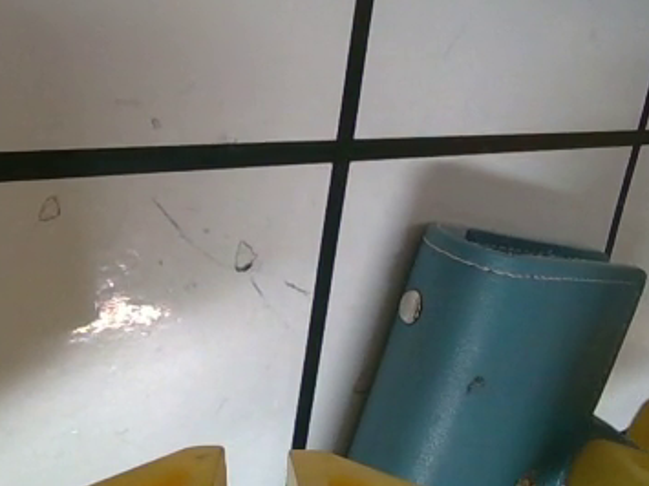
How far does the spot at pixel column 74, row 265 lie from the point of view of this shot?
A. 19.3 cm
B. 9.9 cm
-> B
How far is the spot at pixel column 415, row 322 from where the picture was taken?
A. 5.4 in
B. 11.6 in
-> A
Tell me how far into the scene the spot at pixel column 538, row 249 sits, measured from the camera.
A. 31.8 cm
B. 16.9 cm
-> B
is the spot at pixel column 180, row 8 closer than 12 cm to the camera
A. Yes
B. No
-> A
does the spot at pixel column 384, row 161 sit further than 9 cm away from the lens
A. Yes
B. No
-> A
